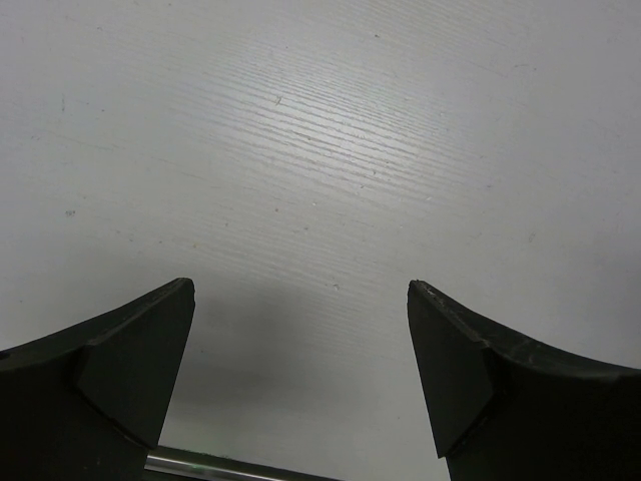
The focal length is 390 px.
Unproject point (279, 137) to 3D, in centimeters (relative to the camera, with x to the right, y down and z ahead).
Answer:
(-2.1, -6.7, 24.7)

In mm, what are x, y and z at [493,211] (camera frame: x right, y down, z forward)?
(124, -22, 269)

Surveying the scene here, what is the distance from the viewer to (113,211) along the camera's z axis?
240mm

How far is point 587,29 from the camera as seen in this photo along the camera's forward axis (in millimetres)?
263

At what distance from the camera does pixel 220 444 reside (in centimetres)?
26.3

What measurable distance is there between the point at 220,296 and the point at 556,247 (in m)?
0.236

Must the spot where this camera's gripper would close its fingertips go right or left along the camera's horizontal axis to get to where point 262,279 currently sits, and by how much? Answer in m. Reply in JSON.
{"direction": "left", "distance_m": 0.027}

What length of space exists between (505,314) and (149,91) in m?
0.278

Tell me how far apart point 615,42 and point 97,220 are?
0.361 meters

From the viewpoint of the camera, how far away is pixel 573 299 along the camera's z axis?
283 millimetres

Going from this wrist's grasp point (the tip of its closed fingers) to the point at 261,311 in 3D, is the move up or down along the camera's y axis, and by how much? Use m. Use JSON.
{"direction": "down", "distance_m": 0.027}

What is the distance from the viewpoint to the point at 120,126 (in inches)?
9.26

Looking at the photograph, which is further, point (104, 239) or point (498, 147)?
point (498, 147)

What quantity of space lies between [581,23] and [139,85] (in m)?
0.291

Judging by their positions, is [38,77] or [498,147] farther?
[498,147]

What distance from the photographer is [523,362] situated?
7.2cm

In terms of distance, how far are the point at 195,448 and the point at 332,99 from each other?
24.6cm

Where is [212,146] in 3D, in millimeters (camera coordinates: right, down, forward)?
(-62, -60, 243)

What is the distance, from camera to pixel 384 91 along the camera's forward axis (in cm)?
25.1

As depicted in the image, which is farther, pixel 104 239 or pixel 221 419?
pixel 221 419

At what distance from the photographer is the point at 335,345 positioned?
0.870ft

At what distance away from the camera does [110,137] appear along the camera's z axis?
0.235 meters

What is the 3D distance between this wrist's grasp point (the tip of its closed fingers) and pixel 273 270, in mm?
108

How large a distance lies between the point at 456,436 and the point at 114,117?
0.791 feet

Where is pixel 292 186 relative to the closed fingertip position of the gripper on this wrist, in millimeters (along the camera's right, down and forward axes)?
(-7, -53, 102)
